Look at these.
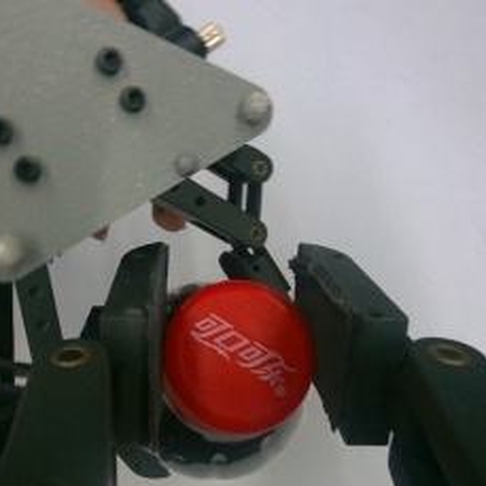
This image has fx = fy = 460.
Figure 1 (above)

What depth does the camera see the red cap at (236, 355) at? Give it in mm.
about 104mm

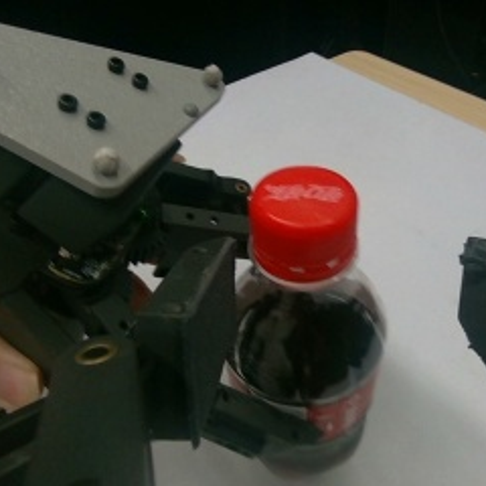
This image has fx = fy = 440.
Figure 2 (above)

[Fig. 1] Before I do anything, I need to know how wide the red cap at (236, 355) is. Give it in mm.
about 35mm

